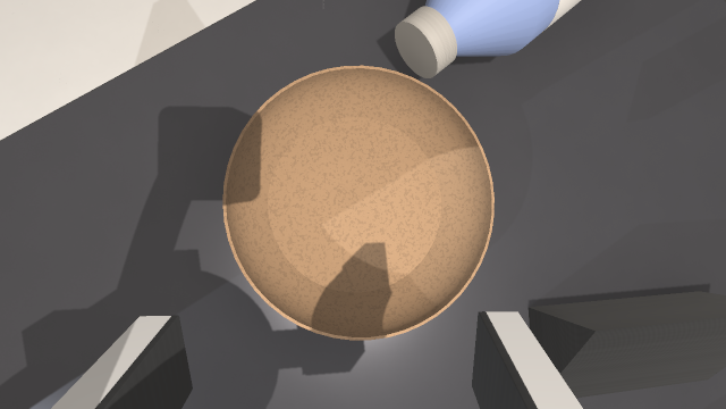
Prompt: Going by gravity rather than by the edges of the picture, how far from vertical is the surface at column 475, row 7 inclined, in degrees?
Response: 56

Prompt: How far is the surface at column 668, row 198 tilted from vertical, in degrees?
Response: 90

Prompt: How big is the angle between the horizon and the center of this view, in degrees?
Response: 80

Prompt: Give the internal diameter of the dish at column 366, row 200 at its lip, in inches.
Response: 5.0

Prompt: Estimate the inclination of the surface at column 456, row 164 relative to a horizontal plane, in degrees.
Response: 53

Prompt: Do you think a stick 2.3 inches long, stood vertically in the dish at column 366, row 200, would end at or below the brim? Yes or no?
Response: no

